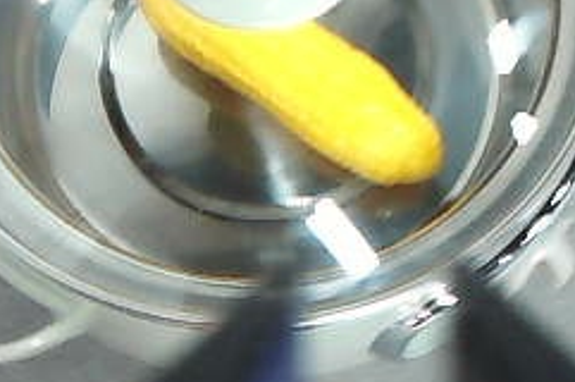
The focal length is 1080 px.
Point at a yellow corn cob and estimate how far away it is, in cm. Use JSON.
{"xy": [320, 84], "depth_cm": 38.7}
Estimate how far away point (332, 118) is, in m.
0.389
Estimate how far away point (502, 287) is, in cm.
36.2
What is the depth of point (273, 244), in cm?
42.1
